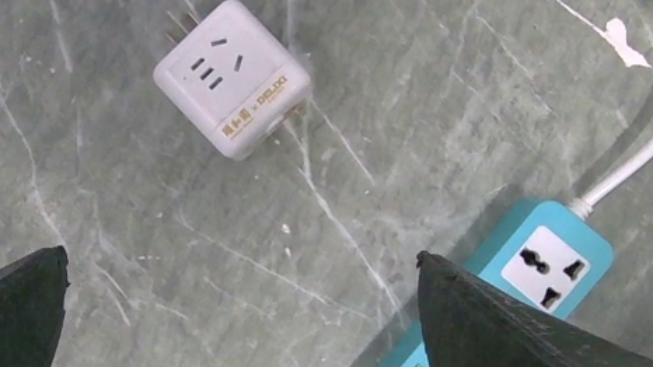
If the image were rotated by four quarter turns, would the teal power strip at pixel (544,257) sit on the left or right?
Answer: Right.
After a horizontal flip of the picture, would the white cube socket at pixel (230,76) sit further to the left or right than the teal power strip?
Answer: Right.
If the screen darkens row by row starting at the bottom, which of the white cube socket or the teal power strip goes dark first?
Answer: The teal power strip.
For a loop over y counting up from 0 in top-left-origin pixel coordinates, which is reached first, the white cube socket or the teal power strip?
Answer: The white cube socket.
